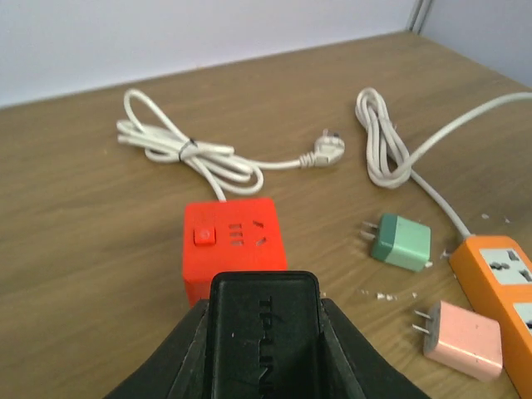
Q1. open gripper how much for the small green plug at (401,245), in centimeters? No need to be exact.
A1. Approximately 5 centimeters

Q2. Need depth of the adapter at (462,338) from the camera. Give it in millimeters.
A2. Approximately 227 millimeters

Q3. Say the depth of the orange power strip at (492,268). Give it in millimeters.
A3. Approximately 264 millimeters

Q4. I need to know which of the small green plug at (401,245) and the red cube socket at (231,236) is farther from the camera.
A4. The small green plug

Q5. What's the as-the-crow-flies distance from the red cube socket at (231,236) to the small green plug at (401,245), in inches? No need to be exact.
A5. Approximately 6 inches

